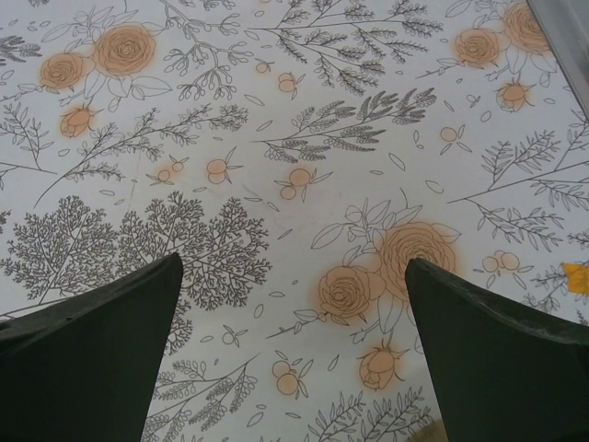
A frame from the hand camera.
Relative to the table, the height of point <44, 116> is 0.0 cm.
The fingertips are 4.1 cm off the table.
